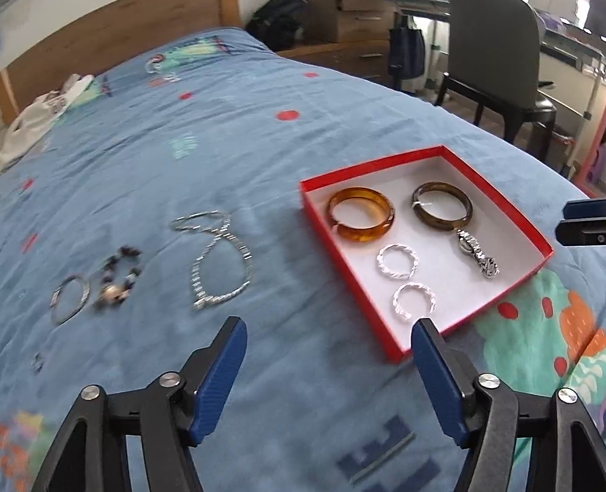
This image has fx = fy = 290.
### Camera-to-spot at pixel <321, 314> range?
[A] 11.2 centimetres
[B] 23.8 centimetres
[B] 23.8 centimetres

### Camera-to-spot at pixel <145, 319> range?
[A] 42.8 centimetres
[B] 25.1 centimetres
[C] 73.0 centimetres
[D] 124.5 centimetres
[B] 25.1 centimetres

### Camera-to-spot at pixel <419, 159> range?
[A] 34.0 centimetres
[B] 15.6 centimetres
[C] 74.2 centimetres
[A] 34.0 centimetres

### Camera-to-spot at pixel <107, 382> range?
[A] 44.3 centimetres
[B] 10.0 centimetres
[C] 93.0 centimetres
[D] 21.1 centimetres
[D] 21.1 centimetres

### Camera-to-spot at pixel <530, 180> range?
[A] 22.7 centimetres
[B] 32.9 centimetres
[B] 32.9 centimetres

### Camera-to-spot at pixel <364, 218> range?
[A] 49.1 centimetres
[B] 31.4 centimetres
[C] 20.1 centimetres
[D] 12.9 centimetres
[B] 31.4 centimetres

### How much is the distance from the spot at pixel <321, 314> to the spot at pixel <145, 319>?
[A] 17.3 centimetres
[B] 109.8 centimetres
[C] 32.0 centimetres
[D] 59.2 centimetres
[A] 17.3 centimetres

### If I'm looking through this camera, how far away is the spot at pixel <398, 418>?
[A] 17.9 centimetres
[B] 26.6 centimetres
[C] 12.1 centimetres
[A] 17.9 centimetres

